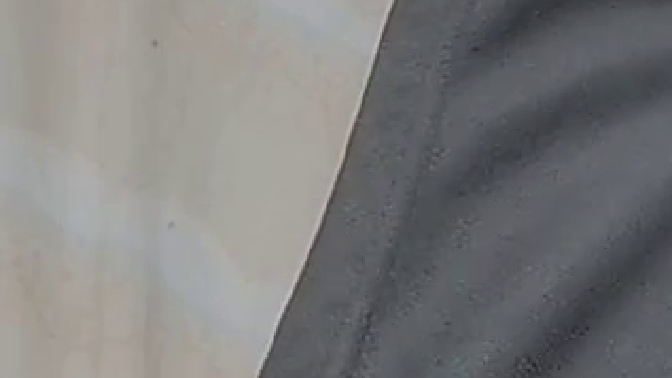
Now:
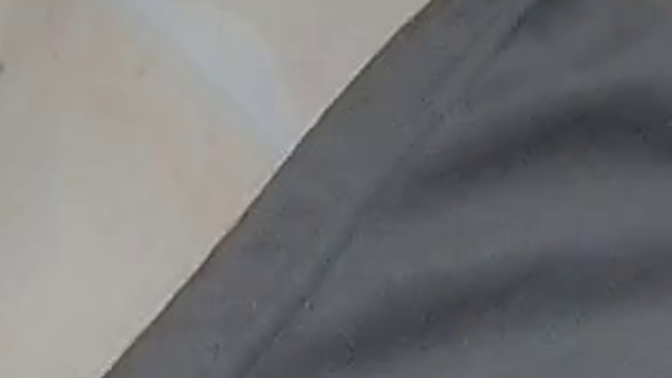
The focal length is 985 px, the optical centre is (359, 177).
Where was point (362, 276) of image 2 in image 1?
[462, 125]
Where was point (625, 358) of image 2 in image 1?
[664, 140]
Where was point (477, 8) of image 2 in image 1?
out of view
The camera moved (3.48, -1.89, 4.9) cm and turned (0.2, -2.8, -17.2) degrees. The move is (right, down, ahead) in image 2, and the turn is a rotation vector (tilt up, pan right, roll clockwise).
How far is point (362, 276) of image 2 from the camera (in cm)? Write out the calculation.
Match in image 1: (462, 125)
Lens distortion: small
With the camera's turn undone = (462, 125) rotated by (-0.2, 2.8, 17.2) degrees = (521, 168)
Parallax in x = 521 − 362 = 159 px
Pixels from centre = 521 − 359 = 162 px
Depth = (focal length × move right − pixels from centre × move ahead) / parallax = (985 × 3.48 − 162 × 4.9) / 159 = (3427.8 − 793.8) / 159 = 2634 / 159 = 16.6 cm
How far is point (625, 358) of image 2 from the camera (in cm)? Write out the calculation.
Match in image 1: (664, 140)
Lens distortion: too large to triangulate
Depth by eye ≈ 18.5 cm
